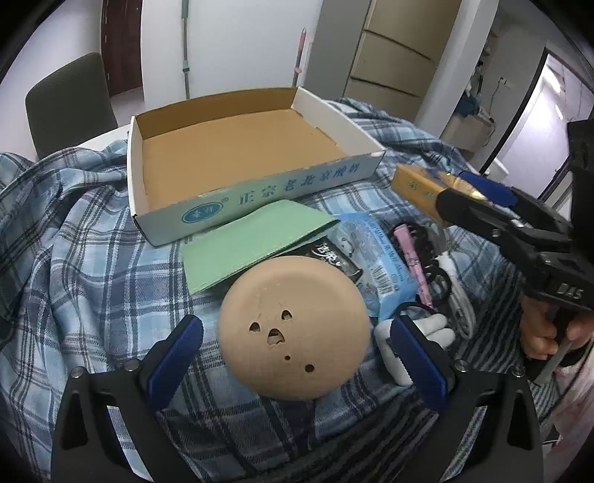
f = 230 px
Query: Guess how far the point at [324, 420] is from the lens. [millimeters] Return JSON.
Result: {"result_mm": 105}
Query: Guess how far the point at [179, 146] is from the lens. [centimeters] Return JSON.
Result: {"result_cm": 22.1}
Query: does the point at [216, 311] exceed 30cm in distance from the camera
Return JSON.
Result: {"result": false}
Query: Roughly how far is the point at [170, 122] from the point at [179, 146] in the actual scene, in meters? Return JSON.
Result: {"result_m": 0.049}
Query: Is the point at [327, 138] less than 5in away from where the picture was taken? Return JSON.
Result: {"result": false}
